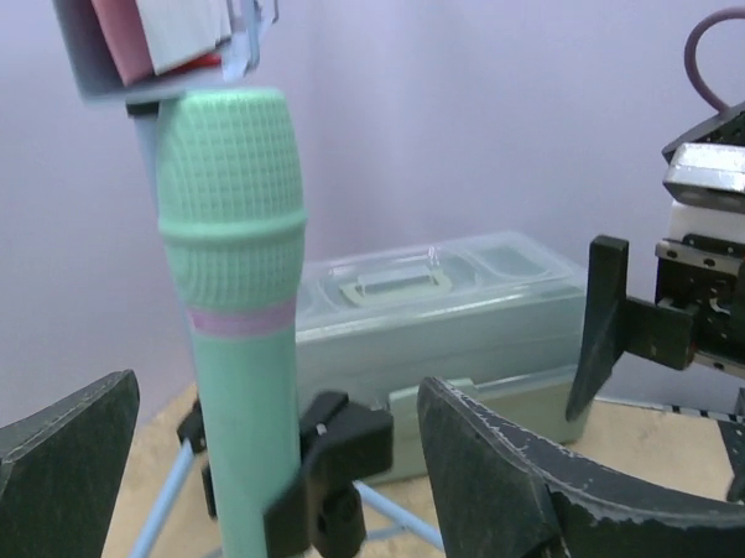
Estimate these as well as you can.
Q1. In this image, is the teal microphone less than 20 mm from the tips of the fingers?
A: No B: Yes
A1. A

